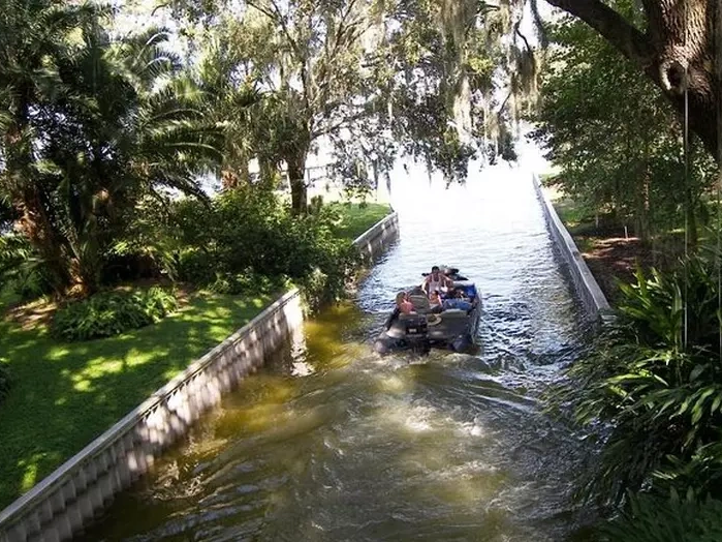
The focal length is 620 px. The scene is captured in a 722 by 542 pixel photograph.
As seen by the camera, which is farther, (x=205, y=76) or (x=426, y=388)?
(x=205, y=76)

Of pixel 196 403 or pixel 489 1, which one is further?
pixel 489 1

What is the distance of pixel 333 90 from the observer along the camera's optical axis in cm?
1716

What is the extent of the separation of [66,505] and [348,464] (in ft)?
9.39

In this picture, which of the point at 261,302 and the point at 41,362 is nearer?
the point at 41,362

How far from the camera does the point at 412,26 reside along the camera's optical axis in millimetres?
15952

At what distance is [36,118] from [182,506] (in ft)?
25.2

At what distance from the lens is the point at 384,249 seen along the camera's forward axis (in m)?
22.5

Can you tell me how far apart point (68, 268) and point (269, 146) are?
5.60m

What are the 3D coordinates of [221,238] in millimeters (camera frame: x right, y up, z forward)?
(-3050, 714, 13729)

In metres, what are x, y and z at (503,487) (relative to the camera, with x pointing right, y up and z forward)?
(1.46, -2.22, 6.27)

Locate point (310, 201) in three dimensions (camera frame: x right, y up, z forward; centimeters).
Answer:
(-149, 207, 1846)

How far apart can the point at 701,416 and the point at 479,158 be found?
16.6 meters

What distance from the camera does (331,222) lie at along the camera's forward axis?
17033mm

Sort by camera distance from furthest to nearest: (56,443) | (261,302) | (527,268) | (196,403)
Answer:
(527,268) → (261,302) → (196,403) → (56,443)

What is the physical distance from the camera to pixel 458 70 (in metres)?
13.1

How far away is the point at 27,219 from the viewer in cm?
1117

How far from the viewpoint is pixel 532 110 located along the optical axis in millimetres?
10942

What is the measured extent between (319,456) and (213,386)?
2.58 meters

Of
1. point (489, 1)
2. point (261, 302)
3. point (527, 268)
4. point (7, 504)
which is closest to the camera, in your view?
point (7, 504)

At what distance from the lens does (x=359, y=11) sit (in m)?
15.9

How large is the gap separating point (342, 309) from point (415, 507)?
8.68m

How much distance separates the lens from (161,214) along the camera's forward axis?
43.4 feet
